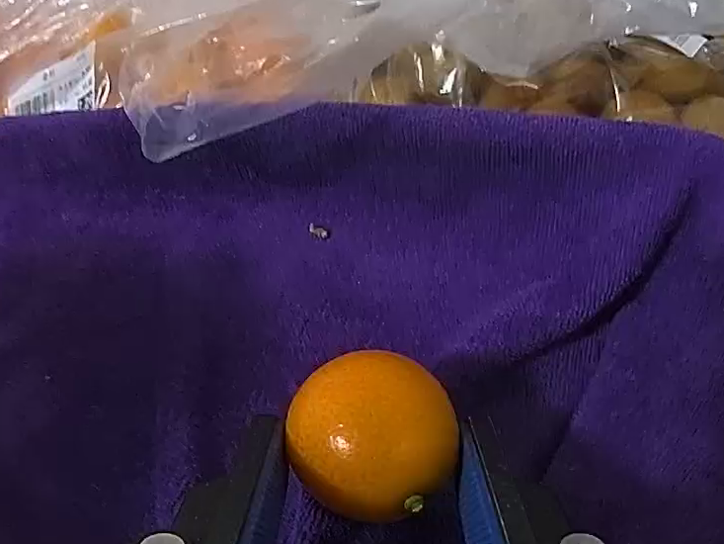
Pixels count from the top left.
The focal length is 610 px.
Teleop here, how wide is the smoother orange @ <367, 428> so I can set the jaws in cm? 3.1 centimetres
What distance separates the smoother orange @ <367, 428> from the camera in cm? 10.5 centimetres
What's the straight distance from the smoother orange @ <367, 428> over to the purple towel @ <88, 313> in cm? 11.4 centimetres
